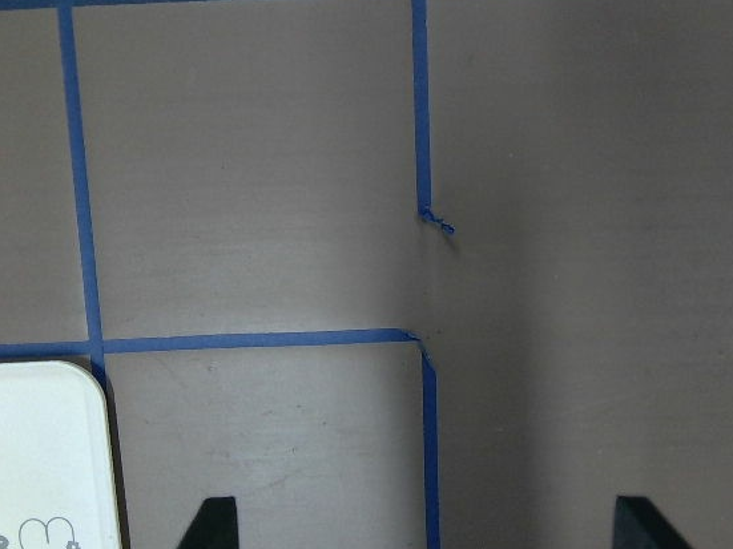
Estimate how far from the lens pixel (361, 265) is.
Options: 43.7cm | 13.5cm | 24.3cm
43.7cm
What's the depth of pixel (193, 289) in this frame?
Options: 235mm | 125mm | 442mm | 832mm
442mm
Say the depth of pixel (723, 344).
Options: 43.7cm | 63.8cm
43.7cm
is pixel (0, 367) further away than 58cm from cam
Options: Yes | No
No
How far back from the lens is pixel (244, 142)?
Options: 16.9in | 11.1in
16.9in
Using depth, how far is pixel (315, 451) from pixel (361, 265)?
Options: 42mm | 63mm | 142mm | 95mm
142mm
